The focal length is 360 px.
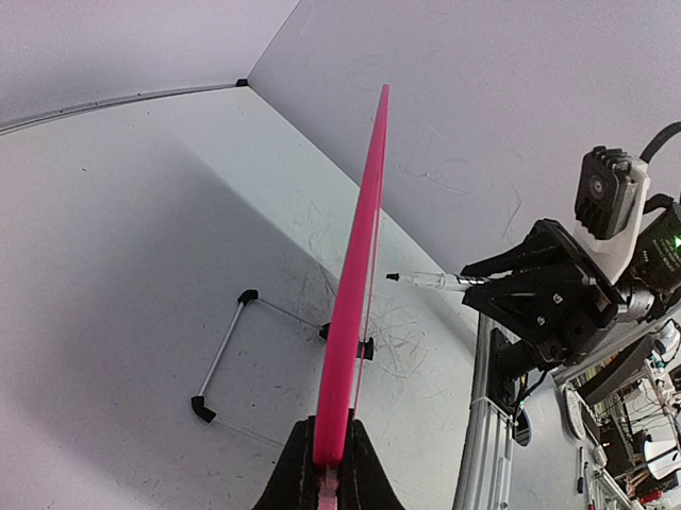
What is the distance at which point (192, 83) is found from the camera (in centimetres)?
60.9

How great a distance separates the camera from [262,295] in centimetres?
40.4

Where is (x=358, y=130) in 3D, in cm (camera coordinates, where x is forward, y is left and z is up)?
(72.6, -5.6, 24.6)

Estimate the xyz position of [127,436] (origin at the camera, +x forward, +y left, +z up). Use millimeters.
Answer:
(224, 158, -145)

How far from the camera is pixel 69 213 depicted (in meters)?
0.30

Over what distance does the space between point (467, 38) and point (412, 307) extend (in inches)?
20.00

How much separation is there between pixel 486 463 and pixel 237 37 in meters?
0.85

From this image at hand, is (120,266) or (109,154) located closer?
(120,266)

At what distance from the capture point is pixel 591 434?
0.71 metres

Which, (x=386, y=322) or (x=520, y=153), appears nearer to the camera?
(x=386, y=322)

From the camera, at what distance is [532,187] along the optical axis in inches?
25.05

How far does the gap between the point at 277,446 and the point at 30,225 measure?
1.037 ft

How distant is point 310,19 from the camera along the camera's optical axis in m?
0.66

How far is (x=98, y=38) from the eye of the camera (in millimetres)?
359

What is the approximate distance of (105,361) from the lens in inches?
9.79

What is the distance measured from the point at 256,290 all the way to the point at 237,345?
0.243 feet

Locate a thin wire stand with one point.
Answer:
[221,363]

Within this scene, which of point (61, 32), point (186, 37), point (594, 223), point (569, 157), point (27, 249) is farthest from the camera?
point (569, 157)
